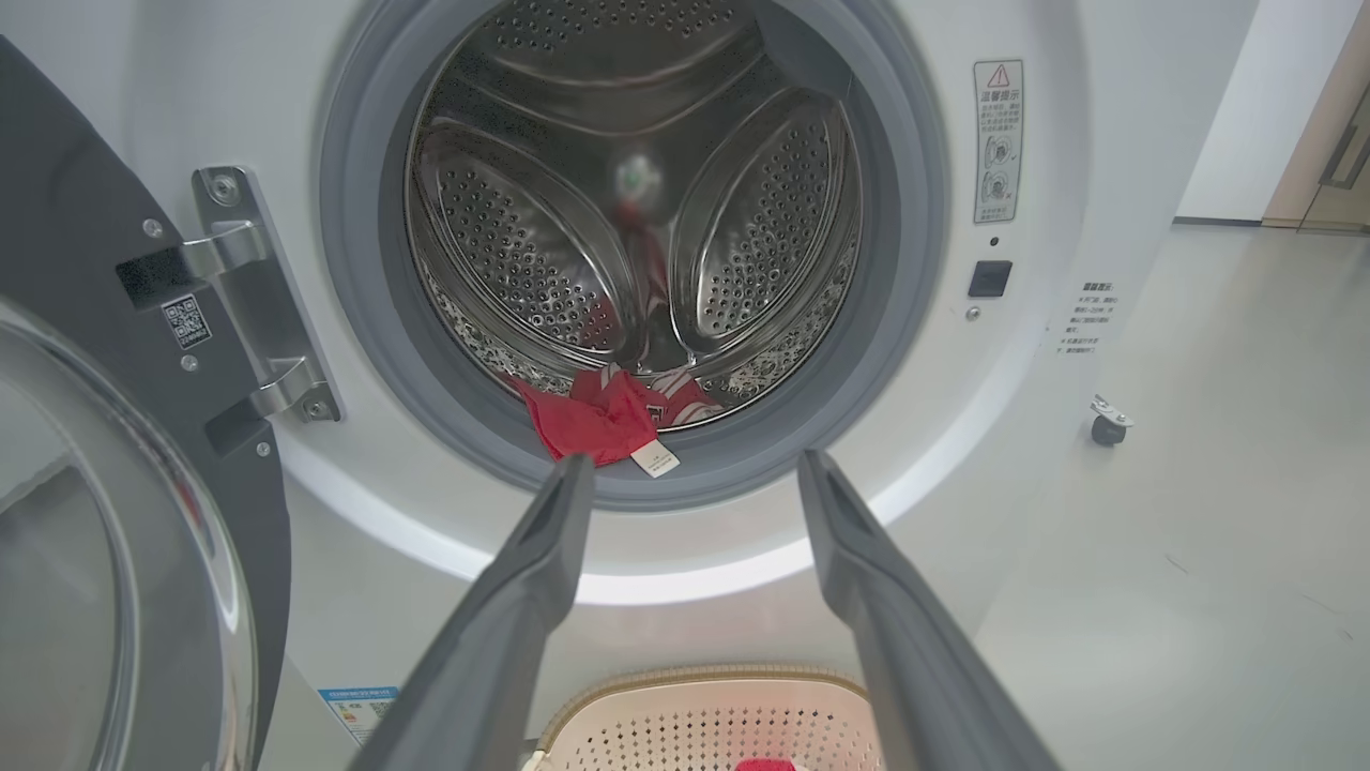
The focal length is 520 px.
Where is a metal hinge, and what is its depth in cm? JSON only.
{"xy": [230, 258], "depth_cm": 22.5}
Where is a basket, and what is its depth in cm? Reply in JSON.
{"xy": [697, 719], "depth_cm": 42.5}
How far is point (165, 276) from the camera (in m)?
0.195
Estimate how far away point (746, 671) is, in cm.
41.5
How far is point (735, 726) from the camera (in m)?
0.432
